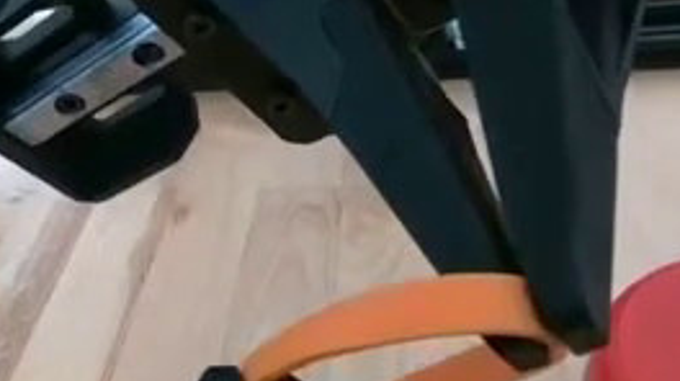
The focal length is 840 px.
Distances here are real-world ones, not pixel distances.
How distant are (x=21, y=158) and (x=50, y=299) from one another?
0.246 m

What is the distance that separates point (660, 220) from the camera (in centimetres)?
43.3

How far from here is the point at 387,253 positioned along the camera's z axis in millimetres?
417

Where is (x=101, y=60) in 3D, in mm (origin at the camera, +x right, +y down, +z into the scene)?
(-45, -25, 153)

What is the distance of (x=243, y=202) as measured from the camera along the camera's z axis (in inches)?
18.12

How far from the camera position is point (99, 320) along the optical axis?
0.378 m

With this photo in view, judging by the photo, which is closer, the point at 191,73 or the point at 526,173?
the point at 526,173

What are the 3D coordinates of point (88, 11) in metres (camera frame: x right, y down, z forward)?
(-0.048, -0.034, 0.156)

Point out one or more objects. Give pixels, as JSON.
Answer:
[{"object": "orange band", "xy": [403, 335]}]

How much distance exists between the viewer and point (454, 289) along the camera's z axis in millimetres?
95

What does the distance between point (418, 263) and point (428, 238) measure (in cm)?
30.8

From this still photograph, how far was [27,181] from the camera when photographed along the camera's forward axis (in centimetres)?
49.1

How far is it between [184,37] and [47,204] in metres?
0.362

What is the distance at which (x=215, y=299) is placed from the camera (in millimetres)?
389

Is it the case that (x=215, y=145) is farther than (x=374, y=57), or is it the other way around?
(x=215, y=145)

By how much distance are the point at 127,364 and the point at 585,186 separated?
0.291 metres

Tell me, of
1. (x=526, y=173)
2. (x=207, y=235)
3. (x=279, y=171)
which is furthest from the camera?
(x=279, y=171)

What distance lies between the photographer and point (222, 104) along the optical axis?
1.846 feet
